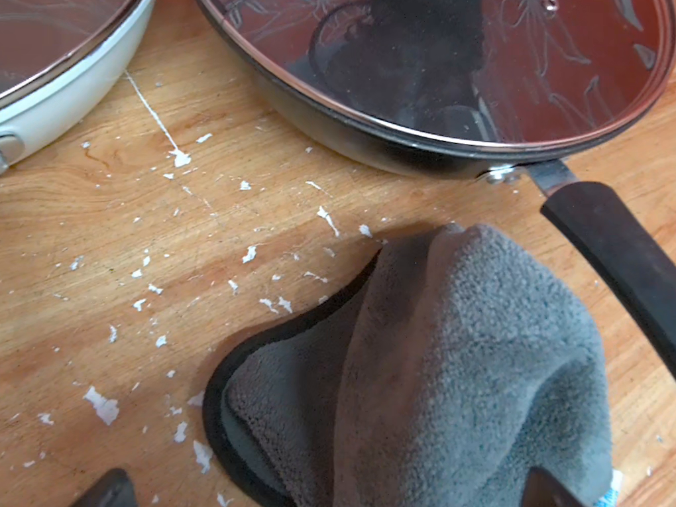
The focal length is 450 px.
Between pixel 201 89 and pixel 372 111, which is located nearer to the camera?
pixel 372 111

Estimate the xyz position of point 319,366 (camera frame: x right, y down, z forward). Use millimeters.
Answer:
(-10, 53, 227)

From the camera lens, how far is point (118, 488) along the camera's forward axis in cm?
8.6

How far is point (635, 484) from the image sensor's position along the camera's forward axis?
24.4 centimetres

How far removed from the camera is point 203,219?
10.34 inches

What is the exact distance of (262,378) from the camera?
0.212 meters

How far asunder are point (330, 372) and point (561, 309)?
0.387ft

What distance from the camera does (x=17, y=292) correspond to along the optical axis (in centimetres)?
22.7

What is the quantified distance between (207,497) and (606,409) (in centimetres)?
16.8

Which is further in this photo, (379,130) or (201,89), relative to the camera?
(201,89)

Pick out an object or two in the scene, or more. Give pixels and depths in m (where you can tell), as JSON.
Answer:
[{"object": "cloth", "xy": [425, 398], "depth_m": 0.148}, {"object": "cream pan", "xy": [67, 107], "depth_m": 0.205}, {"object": "white tag", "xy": [607, 498]}]

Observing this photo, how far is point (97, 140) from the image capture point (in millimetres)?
272

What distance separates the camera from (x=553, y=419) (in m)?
0.162

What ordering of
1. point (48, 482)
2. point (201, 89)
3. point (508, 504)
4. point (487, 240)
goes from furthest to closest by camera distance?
1. point (201, 89)
2. point (48, 482)
3. point (508, 504)
4. point (487, 240)

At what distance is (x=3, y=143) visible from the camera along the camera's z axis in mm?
185

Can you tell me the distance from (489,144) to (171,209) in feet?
0.588

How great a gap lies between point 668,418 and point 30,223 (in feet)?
1.233

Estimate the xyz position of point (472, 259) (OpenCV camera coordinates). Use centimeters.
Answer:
(4.5, 0.2, 15.1)
